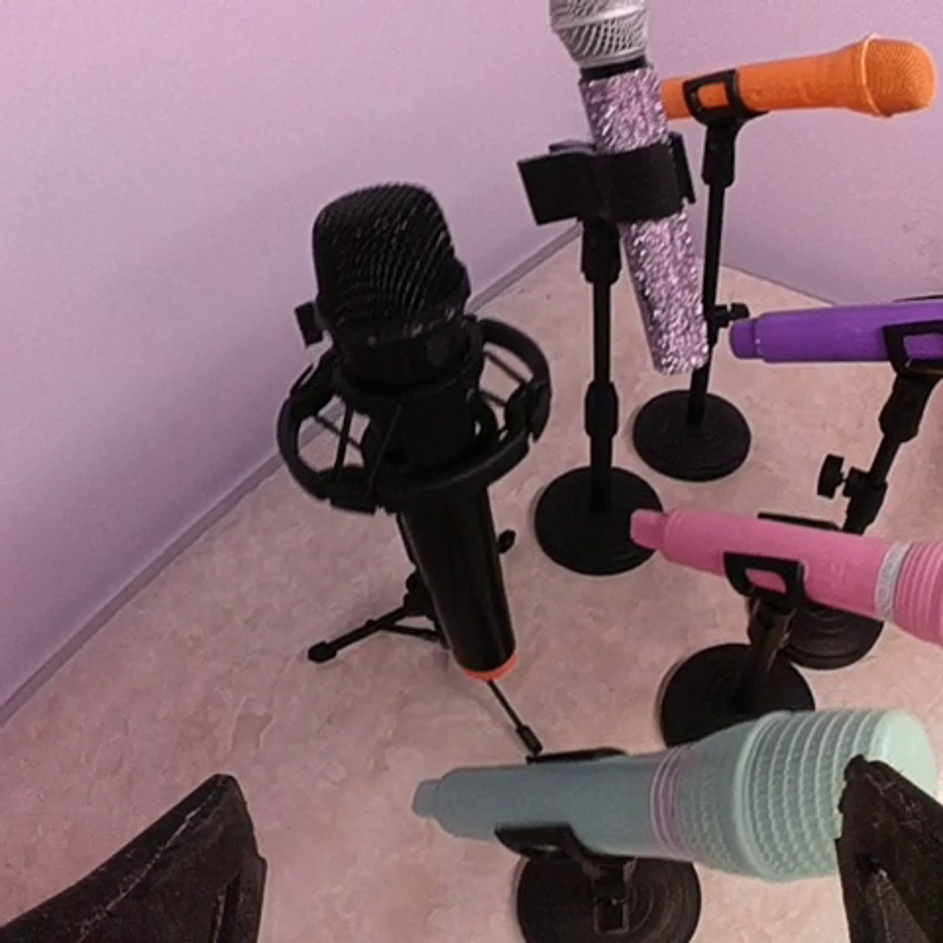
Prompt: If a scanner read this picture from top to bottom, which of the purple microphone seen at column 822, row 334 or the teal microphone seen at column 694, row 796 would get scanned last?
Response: the teal microphone

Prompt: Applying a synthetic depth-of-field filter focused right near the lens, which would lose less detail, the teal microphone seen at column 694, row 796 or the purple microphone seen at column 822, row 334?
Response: the teal microphone

